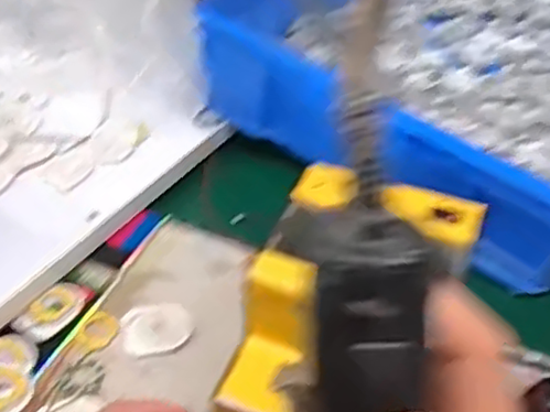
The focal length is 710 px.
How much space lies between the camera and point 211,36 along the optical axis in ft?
2.476

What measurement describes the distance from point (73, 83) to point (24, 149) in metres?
0.116

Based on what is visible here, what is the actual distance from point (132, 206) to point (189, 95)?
15.1cm

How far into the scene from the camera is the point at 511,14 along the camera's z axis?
97.8 cm

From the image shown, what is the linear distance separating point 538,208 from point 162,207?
0.340m

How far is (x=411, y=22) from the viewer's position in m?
0.892

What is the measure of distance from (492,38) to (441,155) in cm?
39.5

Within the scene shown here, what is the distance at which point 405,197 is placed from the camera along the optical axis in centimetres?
50.8

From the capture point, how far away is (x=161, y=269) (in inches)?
25.65

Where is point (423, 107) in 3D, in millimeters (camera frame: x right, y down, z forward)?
(142, -98, 728)

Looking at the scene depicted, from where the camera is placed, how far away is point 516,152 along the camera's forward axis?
638 mm

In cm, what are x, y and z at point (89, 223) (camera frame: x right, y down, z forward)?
(-17.8, 1.6, 66.5)

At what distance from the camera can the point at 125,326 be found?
1.993 feet

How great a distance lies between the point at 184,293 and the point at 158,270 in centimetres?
3.5

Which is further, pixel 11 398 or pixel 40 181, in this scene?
pixel 40 181

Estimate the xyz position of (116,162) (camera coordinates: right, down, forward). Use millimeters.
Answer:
(-168, -46, 732)

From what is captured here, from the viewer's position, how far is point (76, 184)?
70.2cm

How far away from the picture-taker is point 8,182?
698 mm

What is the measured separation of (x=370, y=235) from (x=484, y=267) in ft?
1.568
